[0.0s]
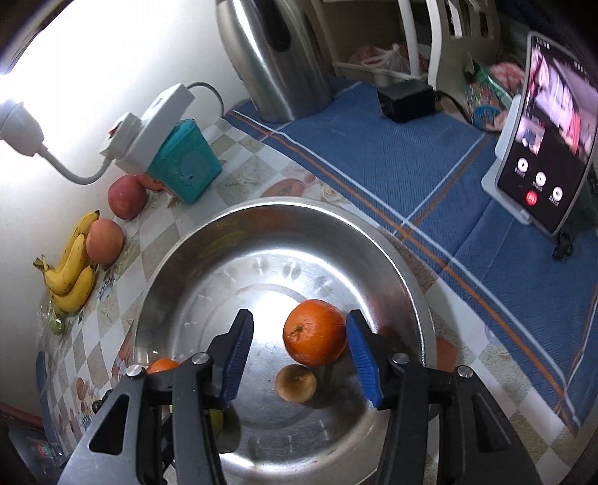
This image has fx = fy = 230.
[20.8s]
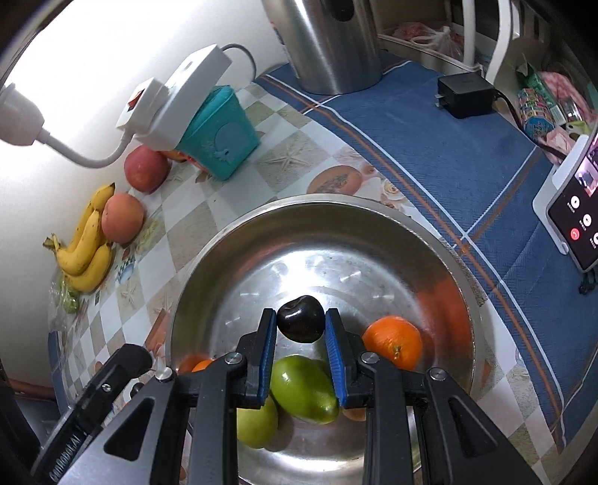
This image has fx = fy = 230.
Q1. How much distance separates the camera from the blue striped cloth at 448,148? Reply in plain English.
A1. The estimated depth of the blue striped cloth at 448,148 from the camera is 0.165 m.

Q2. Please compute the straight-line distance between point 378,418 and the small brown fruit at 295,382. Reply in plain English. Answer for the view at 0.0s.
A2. The small brown fruit at 295,382 lies at a distance from point 378,418 of about 0.056 m.

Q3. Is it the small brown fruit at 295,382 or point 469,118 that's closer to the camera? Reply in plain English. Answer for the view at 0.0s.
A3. Between the small brown fruit at 295,382 and point 469,118, the one that comes first in depth is the small brown fruit at 295,382.

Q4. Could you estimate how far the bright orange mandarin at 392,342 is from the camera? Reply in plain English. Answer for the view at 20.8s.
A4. The distance from the camera to the bright orange mandarin at 392,342 comes out to 0.111 m.

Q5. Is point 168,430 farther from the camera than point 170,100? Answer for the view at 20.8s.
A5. No.

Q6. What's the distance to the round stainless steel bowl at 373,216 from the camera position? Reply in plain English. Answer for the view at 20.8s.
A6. The range from the camera to the round stainless steel bowl at 373,216 is 0.139 m.

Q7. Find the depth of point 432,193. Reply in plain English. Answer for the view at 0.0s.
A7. Seen from the camera, point 432,193 lies at a depth of 0.167 m.

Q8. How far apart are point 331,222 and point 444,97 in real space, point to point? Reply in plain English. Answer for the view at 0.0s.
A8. In the real scene, point 331,222 and point 444,97 are separated by 0.266 m, point to point.

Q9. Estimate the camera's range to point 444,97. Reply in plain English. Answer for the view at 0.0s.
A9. Point 444,97 lies at roughly 0.204 m from the camera.

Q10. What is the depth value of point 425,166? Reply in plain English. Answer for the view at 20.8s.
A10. The distance between the lens and point 425,166 is 0.168 m.

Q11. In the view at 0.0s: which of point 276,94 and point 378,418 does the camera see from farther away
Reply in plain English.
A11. Of point 276,94 and point 378,418, the one farther from the camera is point 276,94.

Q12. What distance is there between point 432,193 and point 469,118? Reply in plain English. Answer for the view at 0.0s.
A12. Between point 432,193 and point 469,118, the distance is 0.177 m.

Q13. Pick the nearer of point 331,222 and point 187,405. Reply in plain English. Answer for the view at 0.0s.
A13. Between point 331,222 and point 187,405, the one that comes first in depth is point 187,405.

